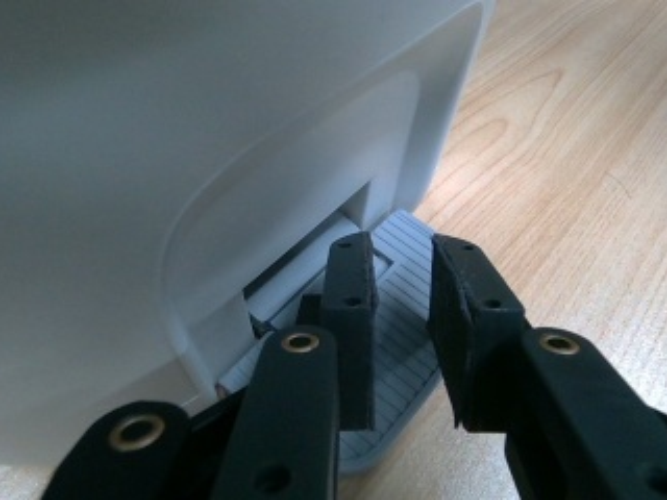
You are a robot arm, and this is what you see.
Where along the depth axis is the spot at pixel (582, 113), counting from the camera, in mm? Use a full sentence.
The range from the camera to the spot at pixel (582, 113) is 180 millimetres.
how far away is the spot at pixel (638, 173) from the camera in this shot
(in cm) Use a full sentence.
The z-distance from the camera to the spot at pixel (638, 173) is 16.1 centimetres.
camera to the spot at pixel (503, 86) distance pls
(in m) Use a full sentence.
In this image, the depth of the spot at pixel (503, 86) is roughly 0.190 metres.
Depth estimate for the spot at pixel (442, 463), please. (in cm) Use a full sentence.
From the lens, the spot at pixel (442, 463) is about 10.6 centimetres away.
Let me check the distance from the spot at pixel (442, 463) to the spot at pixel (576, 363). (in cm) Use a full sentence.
The segment joining the spot at pixel (442, 463) and the spot at pixel (576, 363) has a length of 5.7 centimetres.
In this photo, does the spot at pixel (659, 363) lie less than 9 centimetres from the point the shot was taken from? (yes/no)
no
